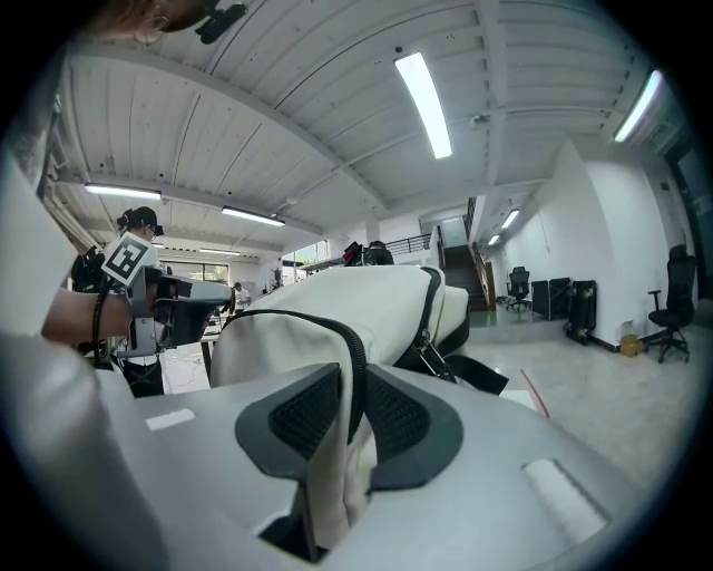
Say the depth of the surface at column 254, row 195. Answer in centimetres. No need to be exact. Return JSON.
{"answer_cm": 247}
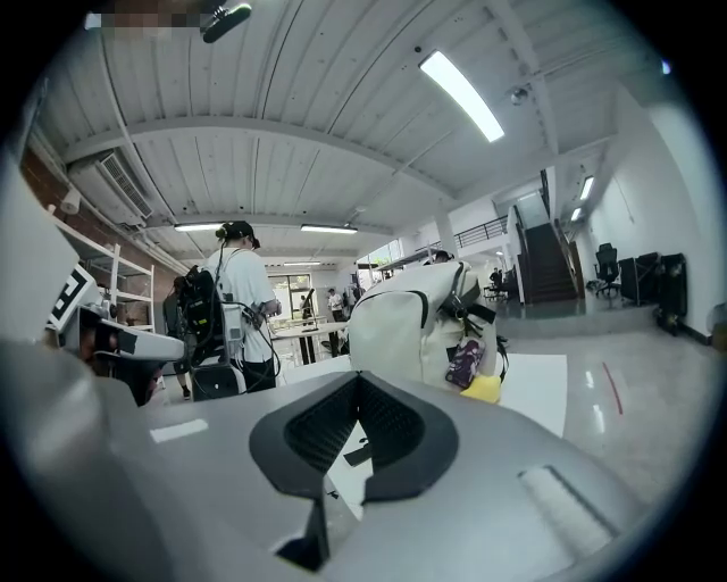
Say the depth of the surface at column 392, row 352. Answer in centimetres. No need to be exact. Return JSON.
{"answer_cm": 32}
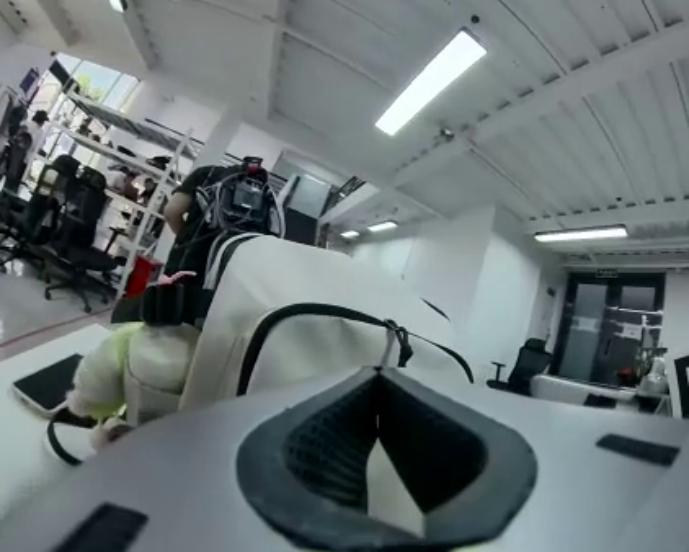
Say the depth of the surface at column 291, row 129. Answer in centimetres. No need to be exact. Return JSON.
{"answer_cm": 301}
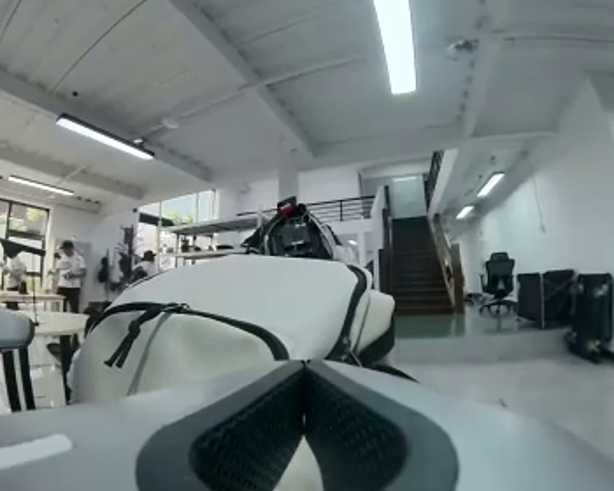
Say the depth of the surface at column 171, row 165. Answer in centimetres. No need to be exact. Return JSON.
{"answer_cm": 344}
